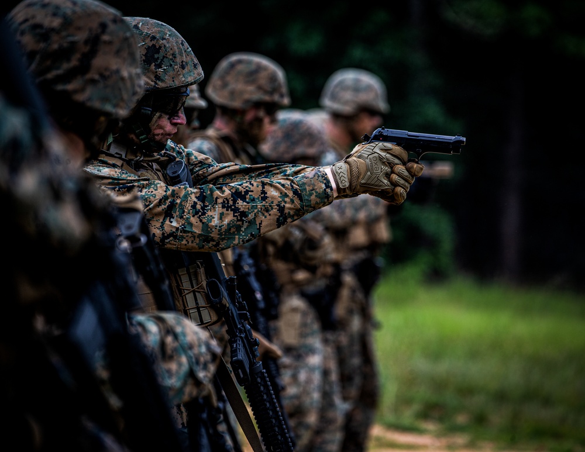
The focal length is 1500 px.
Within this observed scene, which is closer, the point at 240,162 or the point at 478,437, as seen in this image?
the point at 240,162

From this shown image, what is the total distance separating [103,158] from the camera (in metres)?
5.31

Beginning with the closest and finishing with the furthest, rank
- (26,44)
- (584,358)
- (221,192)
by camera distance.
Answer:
(26,44) < (221,192) < (584,358)

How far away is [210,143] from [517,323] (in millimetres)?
11004

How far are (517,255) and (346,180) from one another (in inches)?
1054

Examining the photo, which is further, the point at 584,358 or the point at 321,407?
the point at 584,358

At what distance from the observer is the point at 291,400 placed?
395 inches

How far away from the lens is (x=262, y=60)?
1015cm

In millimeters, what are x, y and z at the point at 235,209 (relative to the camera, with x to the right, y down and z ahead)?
(-190, -56, 4980)

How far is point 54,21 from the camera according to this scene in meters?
3.56

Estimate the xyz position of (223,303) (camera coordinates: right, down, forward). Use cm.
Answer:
(-26, 29, 562)

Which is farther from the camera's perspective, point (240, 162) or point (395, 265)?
point (395, 265)

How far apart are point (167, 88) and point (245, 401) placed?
7014 millimetres

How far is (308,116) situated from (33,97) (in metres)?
9.65

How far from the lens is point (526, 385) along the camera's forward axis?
46.2 ft

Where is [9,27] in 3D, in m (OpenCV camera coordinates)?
(-0.63, -0.44, 3.32)

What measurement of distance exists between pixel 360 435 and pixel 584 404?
8.32ft

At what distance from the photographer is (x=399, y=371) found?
14.9 meters

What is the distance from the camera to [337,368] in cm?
1219

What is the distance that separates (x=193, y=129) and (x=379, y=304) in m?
11.1

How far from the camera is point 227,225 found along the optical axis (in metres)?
4.96

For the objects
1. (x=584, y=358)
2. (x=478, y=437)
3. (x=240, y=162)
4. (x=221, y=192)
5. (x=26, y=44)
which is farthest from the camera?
(x=584, y=358)

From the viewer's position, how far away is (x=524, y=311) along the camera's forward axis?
2156cm
